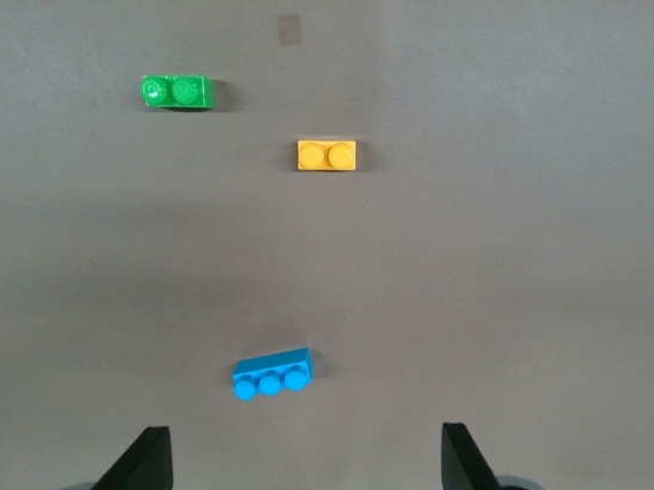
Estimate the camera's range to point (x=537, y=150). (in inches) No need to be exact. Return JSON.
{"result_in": 21}
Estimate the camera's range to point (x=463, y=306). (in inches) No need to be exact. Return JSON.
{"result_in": 23}
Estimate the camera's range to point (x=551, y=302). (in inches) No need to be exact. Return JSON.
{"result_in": 23}
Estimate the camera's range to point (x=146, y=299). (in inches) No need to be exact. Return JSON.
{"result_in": 23}
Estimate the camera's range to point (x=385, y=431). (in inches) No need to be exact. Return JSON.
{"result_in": 25}
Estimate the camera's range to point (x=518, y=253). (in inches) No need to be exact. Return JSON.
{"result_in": 22}
